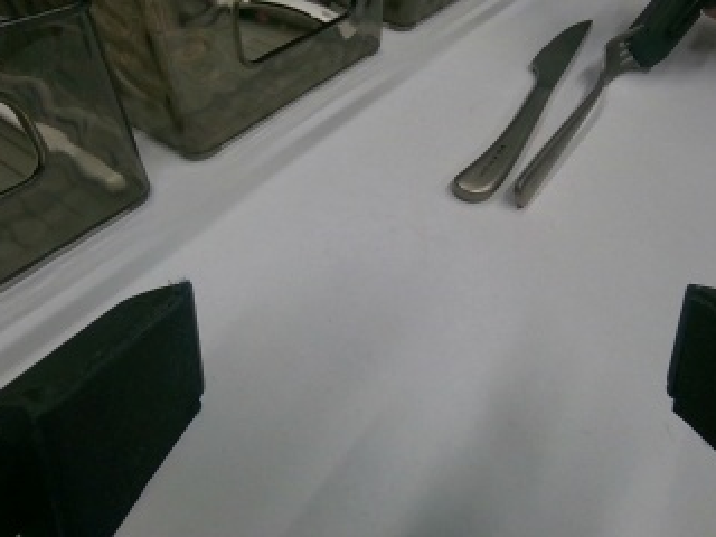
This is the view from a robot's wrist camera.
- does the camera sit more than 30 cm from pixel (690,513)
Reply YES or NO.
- NO
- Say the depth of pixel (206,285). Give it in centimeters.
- Somewhere near 18.3 cm.
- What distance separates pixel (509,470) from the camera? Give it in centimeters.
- 14.1 cm or so.
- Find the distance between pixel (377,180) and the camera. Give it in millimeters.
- I'd estimate 224 mm.
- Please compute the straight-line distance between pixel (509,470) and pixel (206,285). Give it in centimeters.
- Estimated: 12.1 cm.
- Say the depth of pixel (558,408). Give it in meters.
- Close to 0.153 m.
